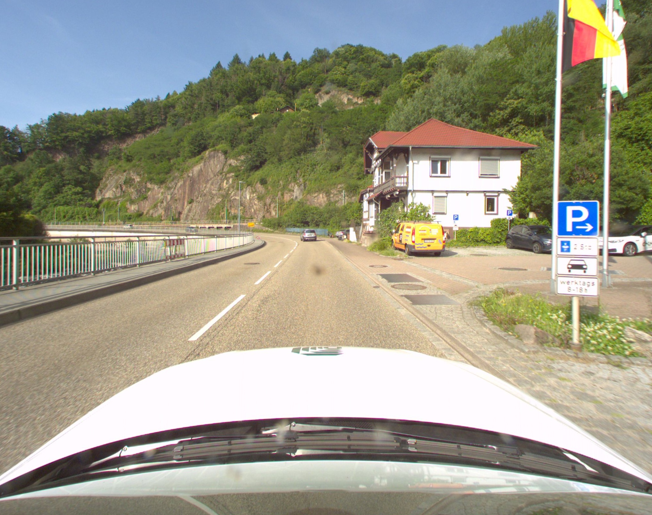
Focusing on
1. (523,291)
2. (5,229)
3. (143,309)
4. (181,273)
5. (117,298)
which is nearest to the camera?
(523,291)

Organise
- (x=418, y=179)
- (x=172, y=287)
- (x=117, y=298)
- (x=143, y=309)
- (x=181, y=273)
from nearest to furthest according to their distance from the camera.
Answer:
(x=143, y=309) → (x=117, y=298) → (x=172, y=287) → (x=181, y=273) → (x=418, y=179)

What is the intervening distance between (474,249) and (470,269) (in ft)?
32.5

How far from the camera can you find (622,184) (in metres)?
18.2

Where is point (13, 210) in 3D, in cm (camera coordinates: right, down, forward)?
(-4732, -703, 4413)

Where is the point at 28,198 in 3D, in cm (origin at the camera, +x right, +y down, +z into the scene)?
(-4719, -911, 4612)

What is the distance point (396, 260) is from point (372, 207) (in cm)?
1578

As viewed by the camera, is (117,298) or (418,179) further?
(418,179)

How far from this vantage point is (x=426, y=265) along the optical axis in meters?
13.5

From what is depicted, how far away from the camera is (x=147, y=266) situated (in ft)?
39.7

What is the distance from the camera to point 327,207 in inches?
2511

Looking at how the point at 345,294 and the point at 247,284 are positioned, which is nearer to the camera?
the point at 345,294

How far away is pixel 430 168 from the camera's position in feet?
76.6

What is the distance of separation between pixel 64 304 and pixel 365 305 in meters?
6.27

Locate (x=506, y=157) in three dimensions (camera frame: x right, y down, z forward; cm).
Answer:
(1383, -758, 2370)

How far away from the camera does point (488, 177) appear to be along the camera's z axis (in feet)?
77.9

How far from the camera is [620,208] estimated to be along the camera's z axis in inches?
711

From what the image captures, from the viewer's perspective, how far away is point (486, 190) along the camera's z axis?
2385 centimetres

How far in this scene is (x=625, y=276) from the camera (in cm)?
981

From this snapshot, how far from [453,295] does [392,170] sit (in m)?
22.2

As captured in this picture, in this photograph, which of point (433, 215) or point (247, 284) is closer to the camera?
point (247, 284)

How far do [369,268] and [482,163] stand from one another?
16.8 metres

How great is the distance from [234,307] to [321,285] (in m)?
2.99
